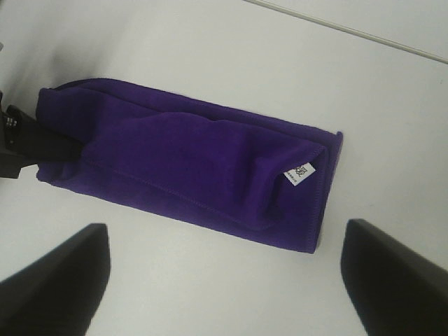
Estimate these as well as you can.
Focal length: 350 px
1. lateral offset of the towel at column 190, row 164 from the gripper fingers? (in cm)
2.9 centimetres left
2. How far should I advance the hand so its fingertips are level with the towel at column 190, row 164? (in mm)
220 millimetres
